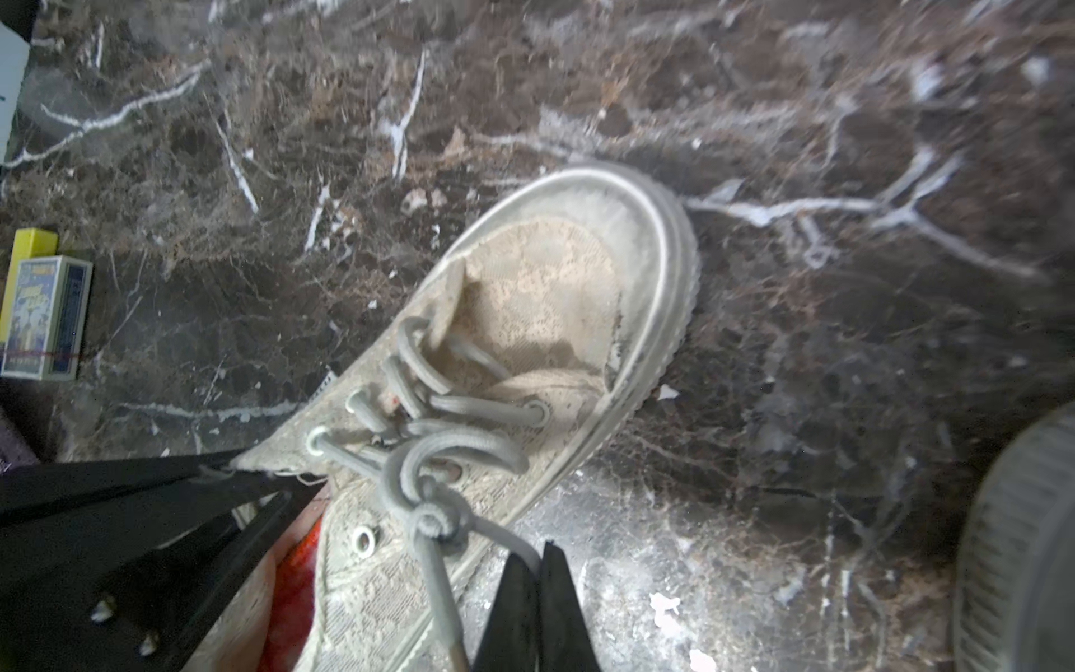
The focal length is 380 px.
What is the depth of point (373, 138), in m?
0.224
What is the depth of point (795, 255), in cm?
15.0
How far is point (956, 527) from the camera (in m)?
0.128
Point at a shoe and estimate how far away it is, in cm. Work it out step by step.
Position in the image: (546, 316)
Edge pixels: (380, 338), (549, 490)
Size in pixels = √((549 - 380)² + (490 - 338)²) = 227 px
Actual size ≈ 7.6 cm
Distance from the camera = focal length · actual size / size in pixels = 380 · 7.6 / 227 = 12.7 cm
